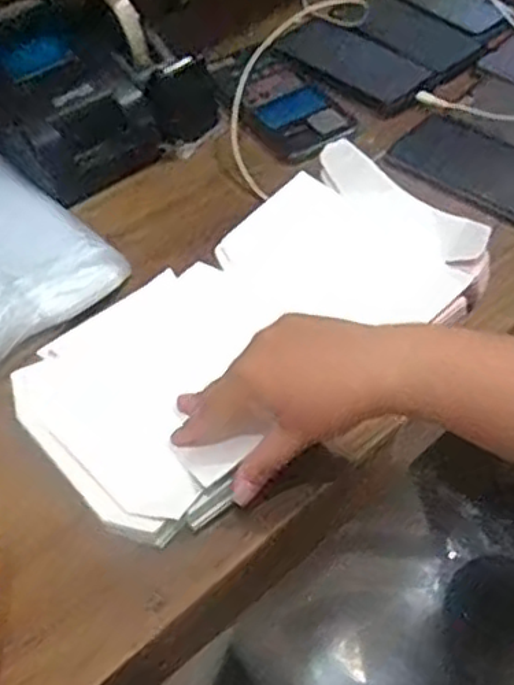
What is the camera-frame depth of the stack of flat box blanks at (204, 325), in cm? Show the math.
Opposite edges: (101, 520), (472, 219)
Actual span parallel to the image plane ≈ 33.5 cm
Span in the image = sqrt((472 - 101)^2 + (520 - 219)^2) = 478 px
Focal length ≈ 790 px
Distance = focal length * actual span / span in the image = 790 * 33.5 / 478 = 55.4 cm
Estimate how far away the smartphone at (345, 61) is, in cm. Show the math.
Opposite edges: (291, 32), (413, 98)
Actual span parallel to the image plane ≈ 13.5 cm
Span in the image = sqrt((413 - 291)^2 + (98 - 32)^2) = 139 px
Distance = focal length * actual span / span in the image = 790 * 13.5 / 139 = 76.7 cm
